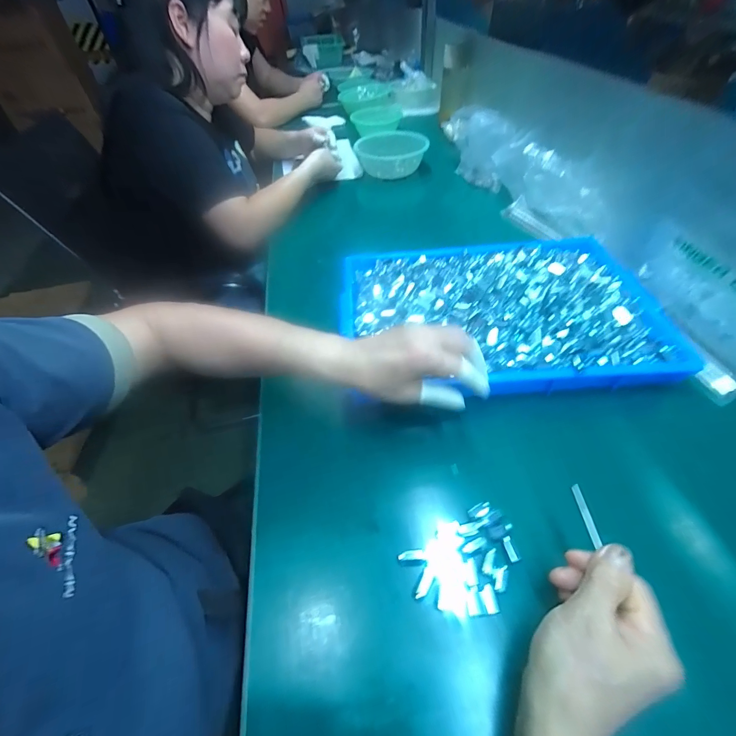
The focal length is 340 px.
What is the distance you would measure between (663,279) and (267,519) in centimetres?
59.7

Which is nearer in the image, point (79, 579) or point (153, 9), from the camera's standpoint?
point (79, 579)

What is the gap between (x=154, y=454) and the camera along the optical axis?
116.0 centimetres

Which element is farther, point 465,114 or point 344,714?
point 465,114

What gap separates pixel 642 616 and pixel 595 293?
0.365m

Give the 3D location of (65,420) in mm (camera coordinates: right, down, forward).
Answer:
(-241, 42, 273)

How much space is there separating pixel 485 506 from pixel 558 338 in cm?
22.4

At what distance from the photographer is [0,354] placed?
0.229 meters

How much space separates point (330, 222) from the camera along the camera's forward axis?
870 mm

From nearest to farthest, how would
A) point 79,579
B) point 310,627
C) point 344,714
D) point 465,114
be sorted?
point 79,579 → point 344,714 → point 310,627 → point 465,114

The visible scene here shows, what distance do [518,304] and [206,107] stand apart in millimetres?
799

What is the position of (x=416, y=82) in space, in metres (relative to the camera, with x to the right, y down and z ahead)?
(0.172, -1.010, 1.210)

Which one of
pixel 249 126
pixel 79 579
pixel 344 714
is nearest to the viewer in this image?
pixel 79 579

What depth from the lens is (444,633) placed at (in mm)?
291

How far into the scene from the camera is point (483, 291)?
1.420 ft

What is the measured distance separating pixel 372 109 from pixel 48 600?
4.677ft

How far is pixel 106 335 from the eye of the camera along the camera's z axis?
1.013 ft

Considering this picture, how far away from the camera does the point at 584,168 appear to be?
1.852ft

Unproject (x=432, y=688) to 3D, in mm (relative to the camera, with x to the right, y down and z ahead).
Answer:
(50, 252, 269)

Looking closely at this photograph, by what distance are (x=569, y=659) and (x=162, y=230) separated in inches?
40.03

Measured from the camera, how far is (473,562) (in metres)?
0.315

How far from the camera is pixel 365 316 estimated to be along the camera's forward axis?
465mm

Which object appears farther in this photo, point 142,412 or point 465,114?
point 142,412
